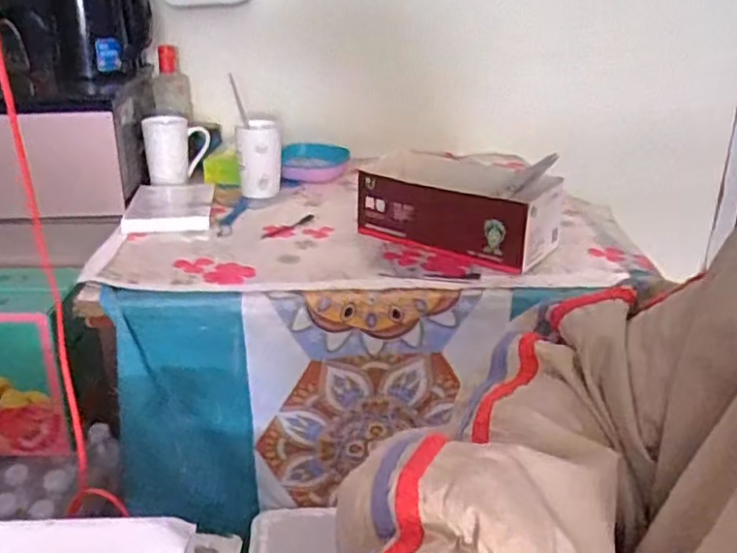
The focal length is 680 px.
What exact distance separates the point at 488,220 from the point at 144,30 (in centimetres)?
66.0

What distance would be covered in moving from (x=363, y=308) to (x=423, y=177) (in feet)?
0.654

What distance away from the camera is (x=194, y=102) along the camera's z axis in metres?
1.216

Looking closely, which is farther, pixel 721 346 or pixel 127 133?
pixel 127 133

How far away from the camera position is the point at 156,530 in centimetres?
48.5

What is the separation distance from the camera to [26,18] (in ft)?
3.370

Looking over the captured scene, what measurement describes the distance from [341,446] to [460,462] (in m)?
0.629

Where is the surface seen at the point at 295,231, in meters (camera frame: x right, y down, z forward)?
(-0.105, -0.064, 0.974)

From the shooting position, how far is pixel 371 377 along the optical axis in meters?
0.847

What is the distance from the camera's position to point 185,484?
2.829 ft

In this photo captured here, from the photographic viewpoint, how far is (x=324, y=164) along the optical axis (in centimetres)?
120.2

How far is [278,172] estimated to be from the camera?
108.8 centimetres

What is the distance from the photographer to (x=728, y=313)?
27.9cm

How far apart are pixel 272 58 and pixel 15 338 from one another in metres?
0.627

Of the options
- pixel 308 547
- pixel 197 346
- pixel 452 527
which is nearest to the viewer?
pixel 452 527

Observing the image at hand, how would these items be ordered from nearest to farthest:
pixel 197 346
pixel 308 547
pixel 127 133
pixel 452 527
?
pixel 452 527 < pixel 197 346 < pixel 308 547 < pixel 127 133

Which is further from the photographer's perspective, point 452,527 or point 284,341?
point 284,341

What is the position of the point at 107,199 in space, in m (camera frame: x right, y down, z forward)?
(-0.393, -0.116, 0.989)

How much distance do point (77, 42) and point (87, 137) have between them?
7.97 inches

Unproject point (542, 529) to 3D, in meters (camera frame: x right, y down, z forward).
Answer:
(0.062, 0.091, 0.255)

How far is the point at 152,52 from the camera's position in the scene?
112.6 centimetres

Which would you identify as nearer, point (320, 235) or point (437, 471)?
point (437, 471)

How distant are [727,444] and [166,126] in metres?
0.999
